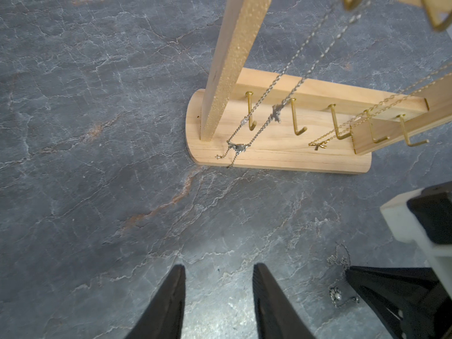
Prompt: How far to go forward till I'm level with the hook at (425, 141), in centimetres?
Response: 13.9

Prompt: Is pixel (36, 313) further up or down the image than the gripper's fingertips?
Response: down

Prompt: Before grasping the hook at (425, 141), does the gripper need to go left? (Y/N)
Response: N

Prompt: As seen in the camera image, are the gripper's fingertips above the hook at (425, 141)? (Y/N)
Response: N

